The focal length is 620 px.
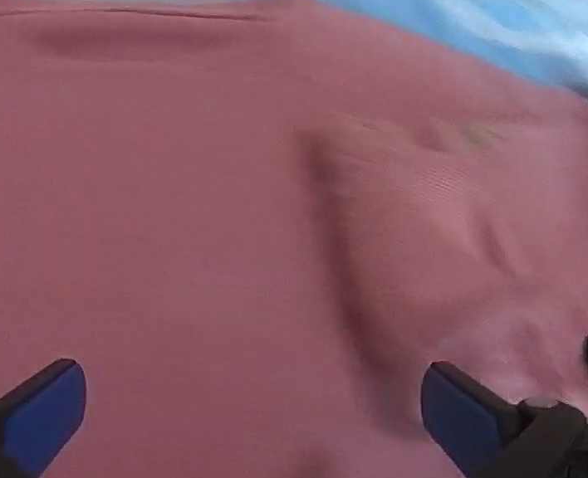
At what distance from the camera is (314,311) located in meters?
0.209

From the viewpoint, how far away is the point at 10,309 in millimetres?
178

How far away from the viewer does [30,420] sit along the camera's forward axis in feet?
0.346

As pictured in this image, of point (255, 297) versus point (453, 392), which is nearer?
point (453, 392)

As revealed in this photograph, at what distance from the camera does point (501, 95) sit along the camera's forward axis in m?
0.314

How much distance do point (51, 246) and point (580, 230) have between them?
0.758 ft

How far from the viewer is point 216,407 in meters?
0.181

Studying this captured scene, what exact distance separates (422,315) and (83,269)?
4.68 inches

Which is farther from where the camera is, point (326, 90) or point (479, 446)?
point (326, 90)

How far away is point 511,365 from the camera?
0.716 ft

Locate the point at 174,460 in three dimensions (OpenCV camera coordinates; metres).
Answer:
(-0.034, 0.064, 0.168)

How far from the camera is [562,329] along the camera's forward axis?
0.770 ft

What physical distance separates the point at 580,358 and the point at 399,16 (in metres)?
0.216

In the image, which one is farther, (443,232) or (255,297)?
(443,232)

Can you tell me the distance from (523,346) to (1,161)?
209mm

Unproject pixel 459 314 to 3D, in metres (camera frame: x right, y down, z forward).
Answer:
(0.062, 0.028, 0.224)

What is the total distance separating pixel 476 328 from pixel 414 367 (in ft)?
0.110

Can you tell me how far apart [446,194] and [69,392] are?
18.4 cm

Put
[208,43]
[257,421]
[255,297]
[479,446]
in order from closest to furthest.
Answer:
[479,446] < [257,421] < [255,297] < [208,43]

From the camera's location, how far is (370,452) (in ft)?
0.608

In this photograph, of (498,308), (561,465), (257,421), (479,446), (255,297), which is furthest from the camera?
(498,308)

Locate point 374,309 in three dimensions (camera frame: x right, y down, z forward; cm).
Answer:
(2.8, 2.4, 21.4)

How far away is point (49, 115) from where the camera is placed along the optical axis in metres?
0.225
